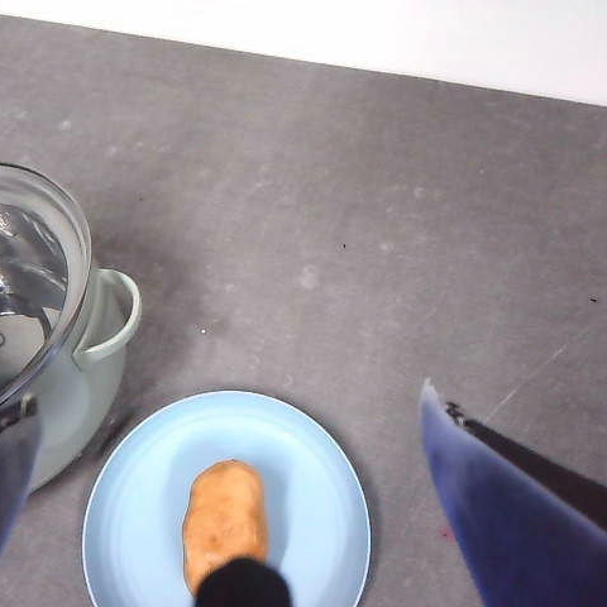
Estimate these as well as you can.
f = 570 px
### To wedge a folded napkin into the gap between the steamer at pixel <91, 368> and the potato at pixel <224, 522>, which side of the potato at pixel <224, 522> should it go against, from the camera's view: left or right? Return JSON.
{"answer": "left"}

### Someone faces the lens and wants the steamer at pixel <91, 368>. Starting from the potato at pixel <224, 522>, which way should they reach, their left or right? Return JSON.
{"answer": "right"}

